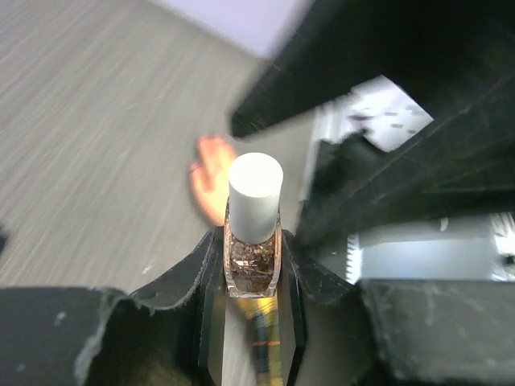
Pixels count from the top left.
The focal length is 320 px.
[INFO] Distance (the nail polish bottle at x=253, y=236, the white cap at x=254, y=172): 27 mm
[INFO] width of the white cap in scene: 14 mm
